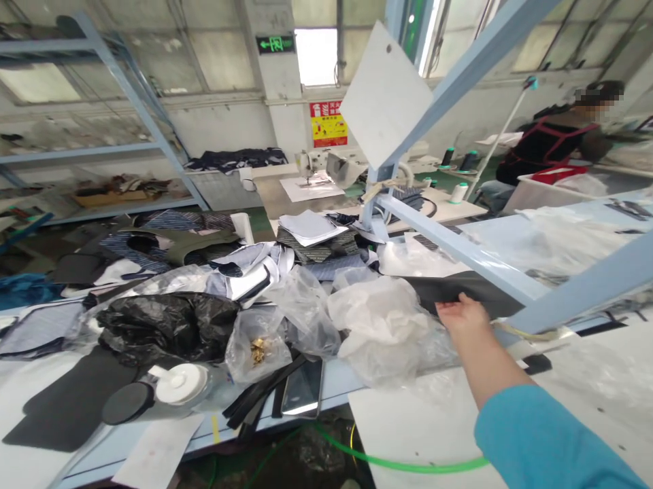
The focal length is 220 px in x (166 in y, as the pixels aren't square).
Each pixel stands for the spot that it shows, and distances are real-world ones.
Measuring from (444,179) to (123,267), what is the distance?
192.6 cm

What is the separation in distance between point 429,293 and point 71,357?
0.934 metres

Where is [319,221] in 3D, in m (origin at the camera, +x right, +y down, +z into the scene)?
(-0.025, -0.095, 0.661)

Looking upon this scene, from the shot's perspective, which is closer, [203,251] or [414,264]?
[414,264]

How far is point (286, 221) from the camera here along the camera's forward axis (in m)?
0.652

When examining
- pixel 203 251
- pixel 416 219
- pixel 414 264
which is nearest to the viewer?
pixel 416 219

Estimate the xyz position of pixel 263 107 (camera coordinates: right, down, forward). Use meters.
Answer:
(-0.776, -2.232, 2.657)

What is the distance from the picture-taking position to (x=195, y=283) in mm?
633

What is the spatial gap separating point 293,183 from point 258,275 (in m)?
1.198

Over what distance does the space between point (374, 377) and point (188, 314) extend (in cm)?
42.2

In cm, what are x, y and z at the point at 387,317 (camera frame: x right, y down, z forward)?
(12.8, 20.7, 46.4)

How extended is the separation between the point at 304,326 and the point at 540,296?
0.403 m

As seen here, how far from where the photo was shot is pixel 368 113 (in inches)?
22.27

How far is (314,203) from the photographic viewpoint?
1572 millimetres

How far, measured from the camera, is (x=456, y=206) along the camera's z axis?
1.173 metres

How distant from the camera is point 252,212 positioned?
3180mm

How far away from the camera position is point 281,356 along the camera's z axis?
1.459 feet

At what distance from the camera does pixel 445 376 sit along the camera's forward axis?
1.466 feet

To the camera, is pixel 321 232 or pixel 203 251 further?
pixel 203 251

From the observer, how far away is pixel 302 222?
656 mm

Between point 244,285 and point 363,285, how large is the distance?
11.88 inches

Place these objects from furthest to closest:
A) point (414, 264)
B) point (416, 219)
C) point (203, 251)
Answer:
point (203, 251) → point (414, 264) → point (416, 219)
